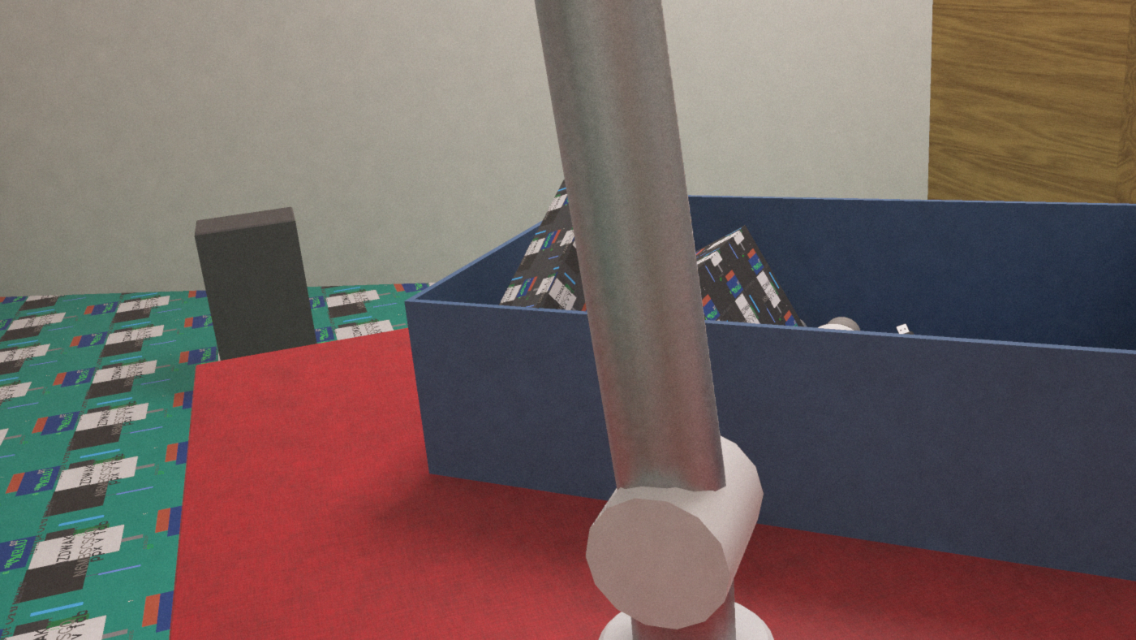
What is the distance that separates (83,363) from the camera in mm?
3559

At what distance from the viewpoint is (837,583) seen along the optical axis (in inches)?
30.73

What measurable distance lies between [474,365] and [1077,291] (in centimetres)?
61.4

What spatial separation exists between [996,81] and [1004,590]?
5.662 feet

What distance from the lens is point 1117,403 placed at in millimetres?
717

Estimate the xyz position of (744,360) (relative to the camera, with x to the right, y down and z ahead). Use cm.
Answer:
(13.5, 3.1, 82.4)

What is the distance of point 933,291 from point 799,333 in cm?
40.8

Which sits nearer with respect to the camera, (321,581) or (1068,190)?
(321,581)

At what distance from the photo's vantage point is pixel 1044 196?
2149 millimetres

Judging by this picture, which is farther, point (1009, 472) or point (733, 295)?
point (733, 295)

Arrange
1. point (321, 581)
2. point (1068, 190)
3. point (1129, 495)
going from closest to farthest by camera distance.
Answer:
point (1129, 495), point (321, 581), point (1068, 190)

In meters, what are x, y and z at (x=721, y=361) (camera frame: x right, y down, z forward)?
(0.119, 0.032, 0.832)

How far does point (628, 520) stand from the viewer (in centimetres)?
60.6

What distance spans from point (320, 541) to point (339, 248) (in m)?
3.297

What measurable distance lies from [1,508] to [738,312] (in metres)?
2.294

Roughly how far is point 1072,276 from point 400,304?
2.995 metres

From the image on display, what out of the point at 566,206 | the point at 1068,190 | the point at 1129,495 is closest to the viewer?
the point at 1129,495

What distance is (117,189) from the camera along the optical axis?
416.7cm

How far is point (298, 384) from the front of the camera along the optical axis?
4.076ft

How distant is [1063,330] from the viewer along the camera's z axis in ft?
3.599

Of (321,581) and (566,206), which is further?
(566,206)

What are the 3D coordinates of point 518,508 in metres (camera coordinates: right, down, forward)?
(-0.043, 0.162, 0.925)

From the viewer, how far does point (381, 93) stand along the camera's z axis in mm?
3863
